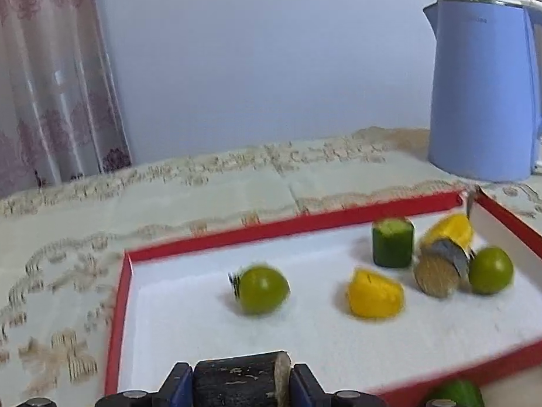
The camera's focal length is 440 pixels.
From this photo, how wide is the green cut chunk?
Around 3.3 centimetres

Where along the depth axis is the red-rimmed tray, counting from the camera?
Around 20.0 centimetres

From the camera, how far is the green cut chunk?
Around 31.9 centimetres

